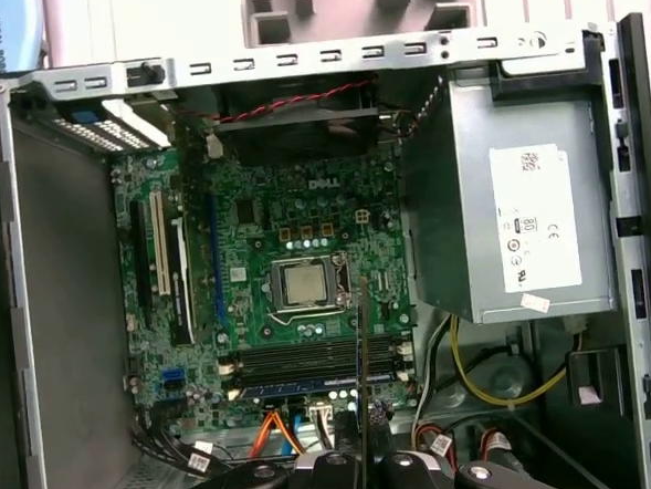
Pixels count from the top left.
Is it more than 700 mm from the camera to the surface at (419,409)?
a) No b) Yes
a

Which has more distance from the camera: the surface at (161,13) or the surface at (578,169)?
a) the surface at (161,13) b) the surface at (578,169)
a

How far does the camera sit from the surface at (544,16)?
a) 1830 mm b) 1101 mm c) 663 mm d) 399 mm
d

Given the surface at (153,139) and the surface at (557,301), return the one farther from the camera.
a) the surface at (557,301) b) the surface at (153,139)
b

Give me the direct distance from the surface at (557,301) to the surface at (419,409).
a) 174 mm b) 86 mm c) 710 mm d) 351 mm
a

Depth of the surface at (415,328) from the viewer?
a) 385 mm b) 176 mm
a

